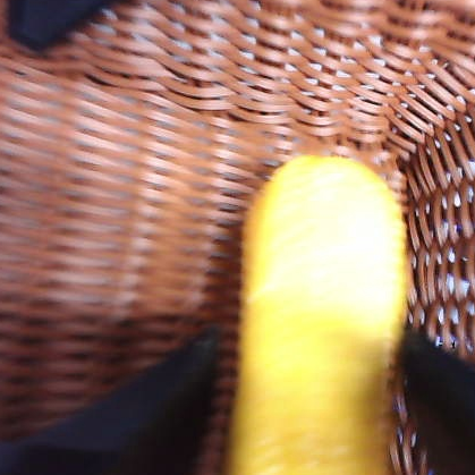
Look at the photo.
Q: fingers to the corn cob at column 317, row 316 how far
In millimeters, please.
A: 17mm
